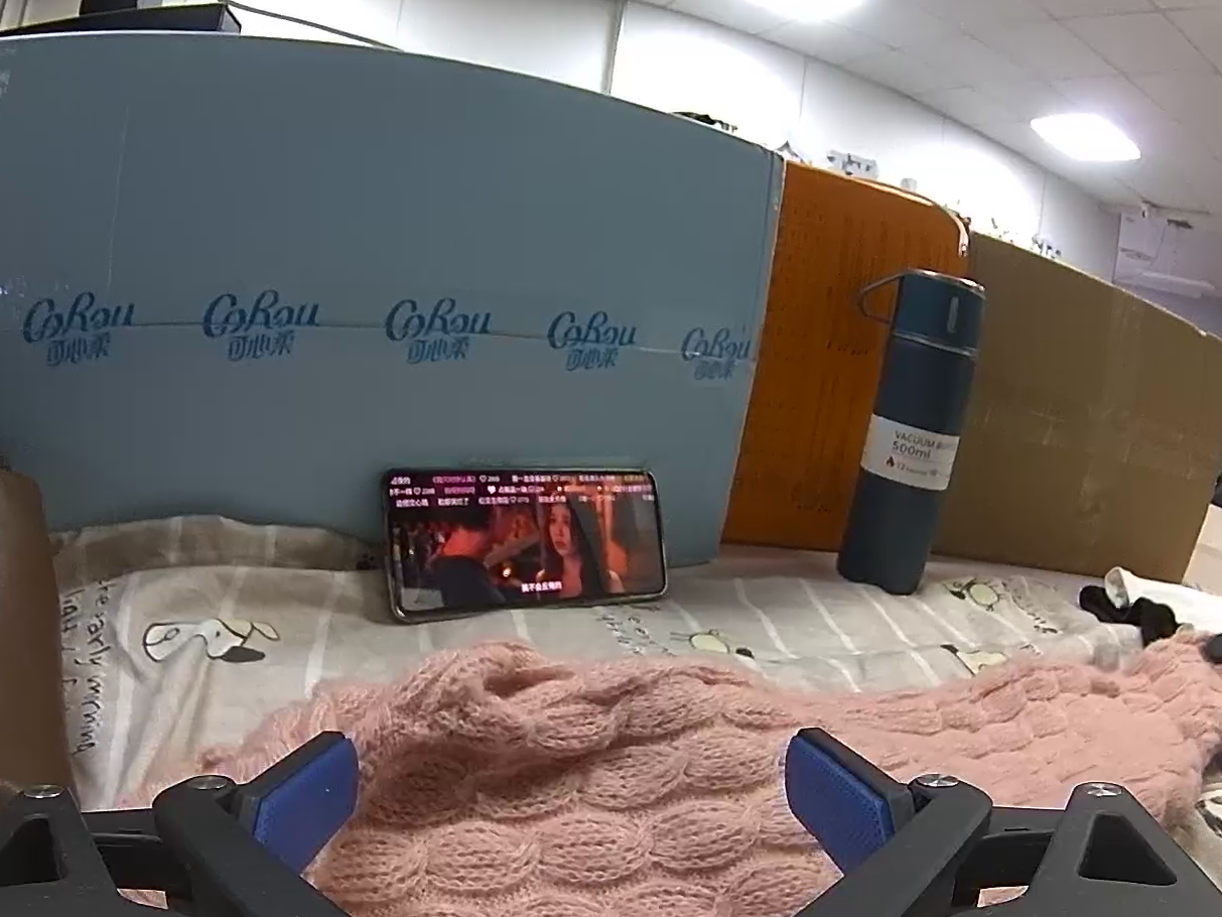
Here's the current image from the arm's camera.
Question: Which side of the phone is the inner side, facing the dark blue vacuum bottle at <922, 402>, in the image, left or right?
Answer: right

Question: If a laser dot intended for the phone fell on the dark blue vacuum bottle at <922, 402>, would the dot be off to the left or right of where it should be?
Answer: right

